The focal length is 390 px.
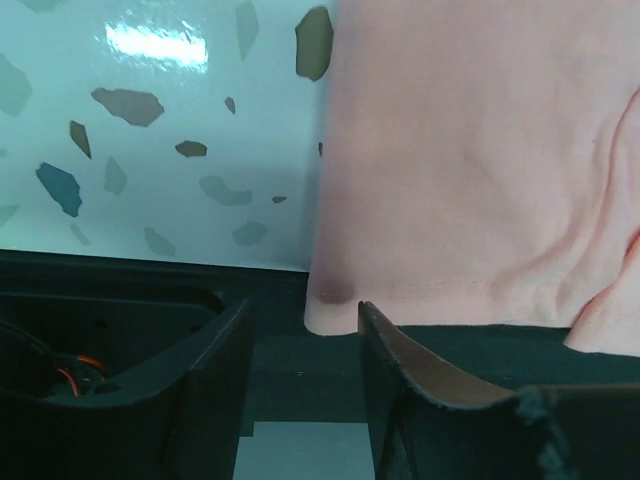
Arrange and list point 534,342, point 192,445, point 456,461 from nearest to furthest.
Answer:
1. point 456,461
2. point 192,445
3. point 534,342

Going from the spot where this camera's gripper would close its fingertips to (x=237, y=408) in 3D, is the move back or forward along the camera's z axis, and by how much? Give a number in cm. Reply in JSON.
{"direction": "back", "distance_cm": 3.0}

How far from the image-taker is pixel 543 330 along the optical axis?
19.8 cm

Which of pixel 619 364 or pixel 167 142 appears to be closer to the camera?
pixel 167 142

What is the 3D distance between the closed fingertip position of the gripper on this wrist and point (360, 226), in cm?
3.9

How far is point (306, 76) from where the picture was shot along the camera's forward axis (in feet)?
0.402

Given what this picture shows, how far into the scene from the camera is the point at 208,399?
0.088 meters

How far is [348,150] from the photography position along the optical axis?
0.138 metres

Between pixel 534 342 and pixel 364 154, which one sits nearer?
pixel 364 154

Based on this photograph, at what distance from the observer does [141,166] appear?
0.136 m

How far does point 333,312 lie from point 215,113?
0.309 ft

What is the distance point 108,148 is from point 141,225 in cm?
3.2

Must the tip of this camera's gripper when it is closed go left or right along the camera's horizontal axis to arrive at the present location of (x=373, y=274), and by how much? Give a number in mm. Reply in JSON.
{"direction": "right", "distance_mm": 28}

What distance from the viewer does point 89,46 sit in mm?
113

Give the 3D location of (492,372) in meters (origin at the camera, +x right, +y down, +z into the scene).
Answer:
(0.093, 0.072, 0.216)

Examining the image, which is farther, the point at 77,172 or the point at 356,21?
the point at 77,172

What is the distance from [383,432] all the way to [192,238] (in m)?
0.104

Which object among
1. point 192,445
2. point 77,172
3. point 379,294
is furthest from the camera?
point 379,294

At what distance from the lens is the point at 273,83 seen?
12.3 centimetres

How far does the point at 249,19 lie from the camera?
112 millimetres

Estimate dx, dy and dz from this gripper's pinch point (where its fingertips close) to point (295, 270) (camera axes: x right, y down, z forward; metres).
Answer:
(-0.005, -0.013, 0.021)

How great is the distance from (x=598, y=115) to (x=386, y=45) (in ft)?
0.268

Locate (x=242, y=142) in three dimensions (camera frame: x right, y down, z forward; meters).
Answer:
(-0.029, -0.035, 0.134)

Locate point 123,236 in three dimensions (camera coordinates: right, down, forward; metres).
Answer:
(-0.080, -0.003, 0.153)

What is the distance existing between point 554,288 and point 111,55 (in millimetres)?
191

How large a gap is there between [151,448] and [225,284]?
0.114m

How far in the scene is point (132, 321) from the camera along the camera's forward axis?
0.565 ft
